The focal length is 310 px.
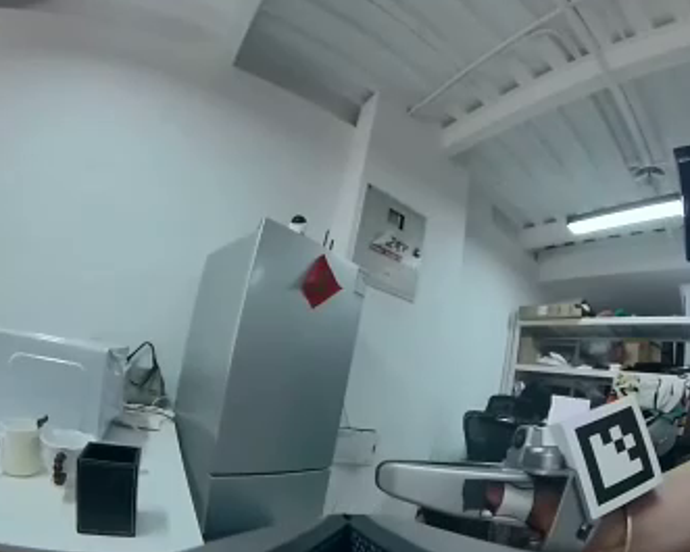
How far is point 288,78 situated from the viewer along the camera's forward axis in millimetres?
1994

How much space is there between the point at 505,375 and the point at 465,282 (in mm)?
996

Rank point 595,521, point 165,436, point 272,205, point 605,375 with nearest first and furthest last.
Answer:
1. point 595,521
2. point 165,436
3. point 272,205
4. point 605,375

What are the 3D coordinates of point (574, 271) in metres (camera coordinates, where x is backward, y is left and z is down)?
(-2.949, -2.392, -0.164)

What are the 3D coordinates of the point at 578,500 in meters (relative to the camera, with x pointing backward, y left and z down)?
(-0.126, -0.141, 0.122)

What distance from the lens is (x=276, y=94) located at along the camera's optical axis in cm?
192.0

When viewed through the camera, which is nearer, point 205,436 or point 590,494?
point 590,494

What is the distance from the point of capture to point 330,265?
1182mm

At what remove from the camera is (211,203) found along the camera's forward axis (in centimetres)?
159.5

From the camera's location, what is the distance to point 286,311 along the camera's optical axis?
103.2cm

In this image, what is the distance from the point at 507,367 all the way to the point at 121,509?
299.3 cm

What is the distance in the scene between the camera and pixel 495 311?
267.2cm

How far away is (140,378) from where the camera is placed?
3.733 feet

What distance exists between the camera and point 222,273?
3.797 ft

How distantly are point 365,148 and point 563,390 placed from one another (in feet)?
8.800

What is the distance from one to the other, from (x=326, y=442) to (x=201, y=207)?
128.6 centimetres

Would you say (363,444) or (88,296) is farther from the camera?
(363,444)

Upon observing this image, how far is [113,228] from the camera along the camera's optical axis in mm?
1328

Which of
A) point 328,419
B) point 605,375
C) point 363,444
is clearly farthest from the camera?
point 605,375

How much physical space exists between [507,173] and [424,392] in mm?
1932

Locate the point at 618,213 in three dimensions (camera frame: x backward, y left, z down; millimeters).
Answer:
(-1834, -1851, -545)

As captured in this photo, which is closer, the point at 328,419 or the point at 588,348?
the point at 328,419

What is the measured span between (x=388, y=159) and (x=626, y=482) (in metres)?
2.032
